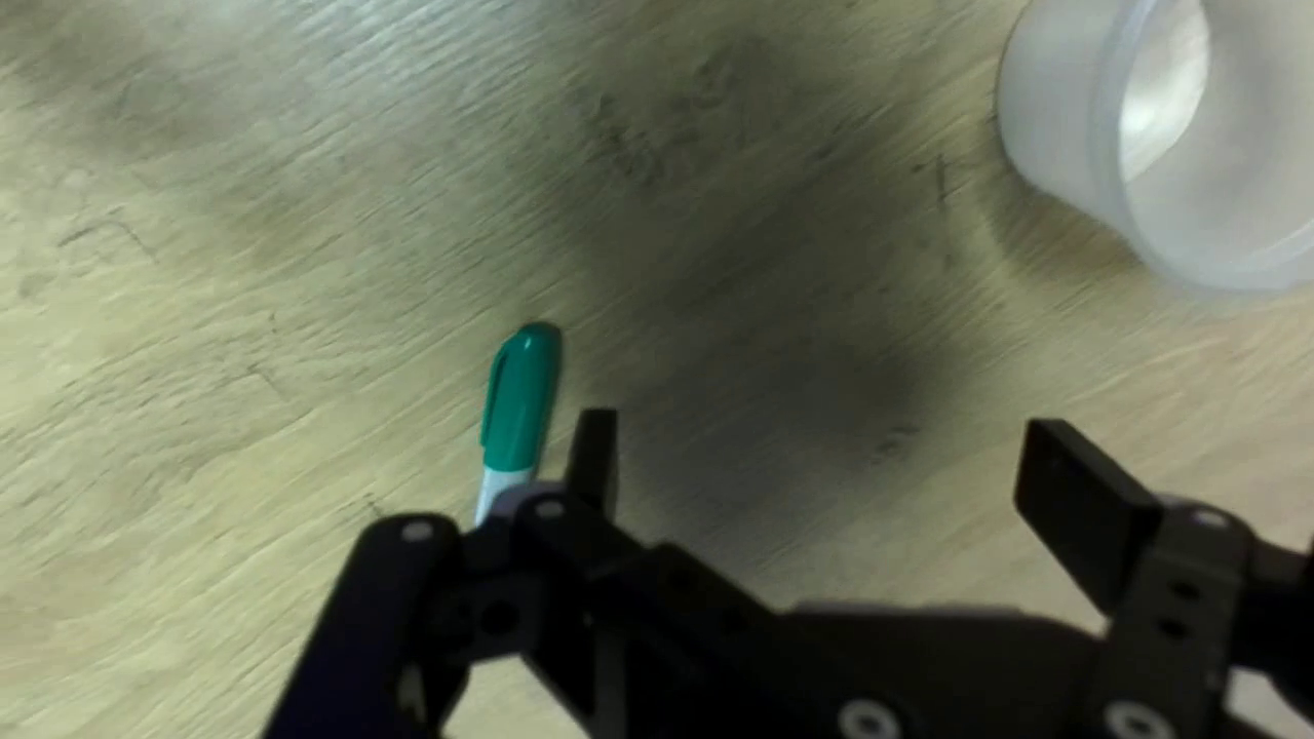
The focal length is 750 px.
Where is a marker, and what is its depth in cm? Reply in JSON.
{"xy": [527, 365], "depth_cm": 25.9}
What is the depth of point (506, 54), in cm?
23.3
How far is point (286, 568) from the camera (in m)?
0.285
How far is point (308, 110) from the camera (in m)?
0.228
